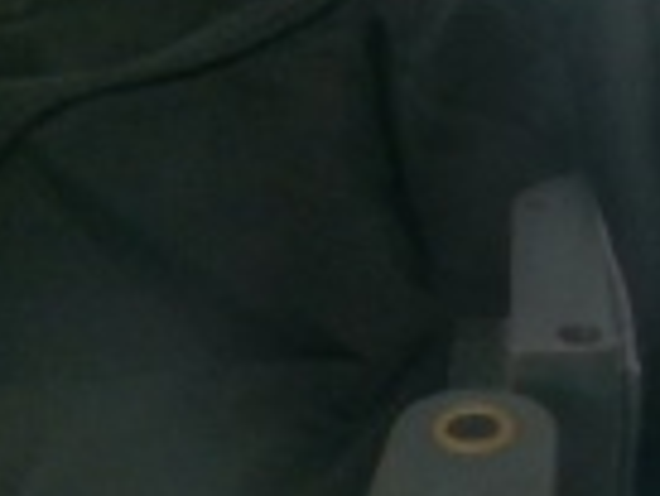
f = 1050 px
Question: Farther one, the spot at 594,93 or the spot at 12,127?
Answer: Farther: the spot at 12,127

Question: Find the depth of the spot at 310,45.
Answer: Roughly 15.9 cm.

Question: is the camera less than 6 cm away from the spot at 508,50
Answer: No.

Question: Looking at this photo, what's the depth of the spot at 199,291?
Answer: That's 14.7 cm.

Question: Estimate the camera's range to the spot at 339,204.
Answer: The camera is 14.3 cm from the spot at 339,204.

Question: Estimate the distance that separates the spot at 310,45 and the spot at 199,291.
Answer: Looks like 4.1 cm.

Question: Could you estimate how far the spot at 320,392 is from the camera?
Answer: Roughly 13.5 cm.

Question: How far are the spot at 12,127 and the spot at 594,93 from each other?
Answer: 9.2 cm or so.

